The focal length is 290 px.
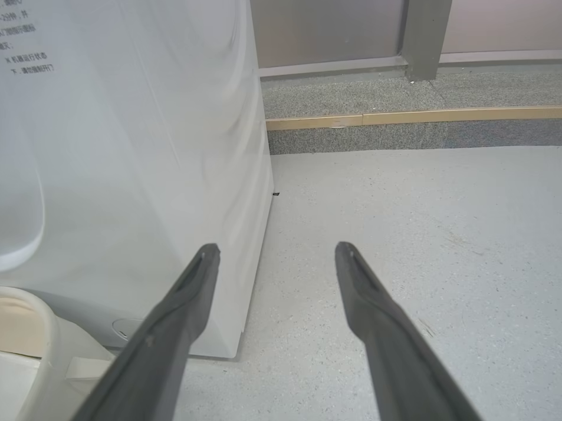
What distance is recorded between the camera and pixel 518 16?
2.789ft

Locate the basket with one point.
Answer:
(42,328)

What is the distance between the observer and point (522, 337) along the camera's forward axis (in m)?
0.45

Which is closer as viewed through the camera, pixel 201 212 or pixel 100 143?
pixel 100 143

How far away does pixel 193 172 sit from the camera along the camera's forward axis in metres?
0.29

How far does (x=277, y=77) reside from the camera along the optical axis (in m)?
1.00

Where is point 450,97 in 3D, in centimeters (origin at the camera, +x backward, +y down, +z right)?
(-83.1, -32.8, 48.9)

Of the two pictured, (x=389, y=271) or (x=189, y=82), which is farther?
(x=389, y=271)

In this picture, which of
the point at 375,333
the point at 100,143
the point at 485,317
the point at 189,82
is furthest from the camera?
the point at 485,317

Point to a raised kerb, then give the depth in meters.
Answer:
[462, 125], 0.800 meters

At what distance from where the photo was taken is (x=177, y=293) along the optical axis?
0.08 metres

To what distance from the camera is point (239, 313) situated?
448 millimetres

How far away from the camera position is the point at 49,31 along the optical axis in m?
0.14

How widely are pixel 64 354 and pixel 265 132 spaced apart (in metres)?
0.51

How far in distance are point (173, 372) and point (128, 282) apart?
275mm

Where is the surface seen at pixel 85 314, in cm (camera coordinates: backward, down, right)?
(-36.8, 13.5, -25.5)

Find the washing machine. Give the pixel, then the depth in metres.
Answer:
(96, 175), 0.208 metres

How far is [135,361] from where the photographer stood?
6.2cm

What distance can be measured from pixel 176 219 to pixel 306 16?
91.0 cm

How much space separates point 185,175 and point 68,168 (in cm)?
9.2
